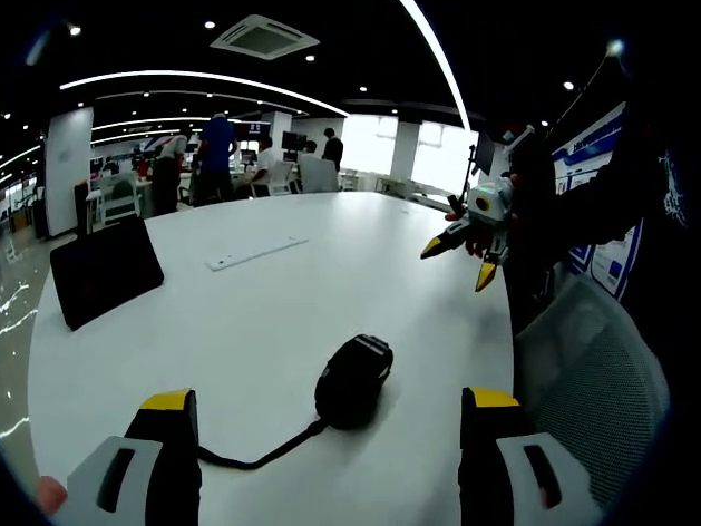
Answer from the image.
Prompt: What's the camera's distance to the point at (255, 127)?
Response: From the viewpoint of this photo, the point at (255, 127) is 3310 millimetres away.

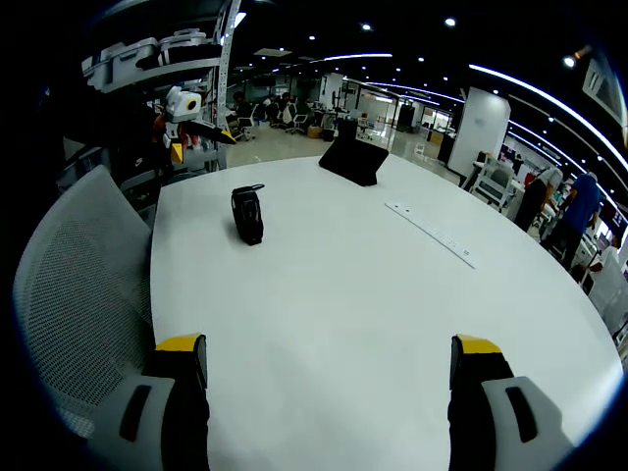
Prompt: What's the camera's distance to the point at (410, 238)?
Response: From the viewpoint of this photo, the point at (410, 238) is 437 millimetres away.

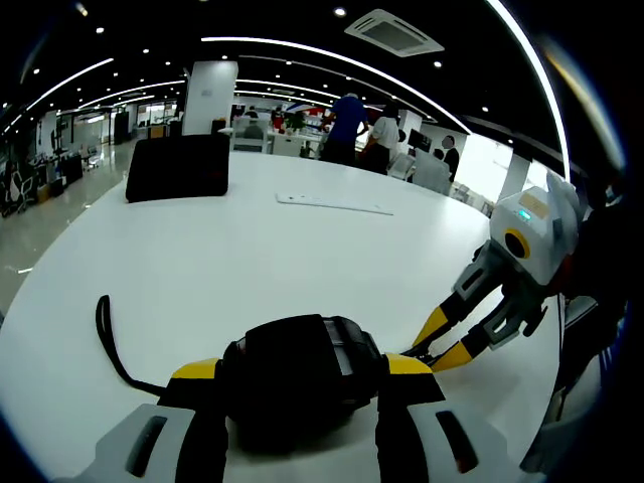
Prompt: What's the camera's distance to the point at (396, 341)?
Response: From the viewpoint of this photo, the point at (396, 341) is 190 millimetres away.

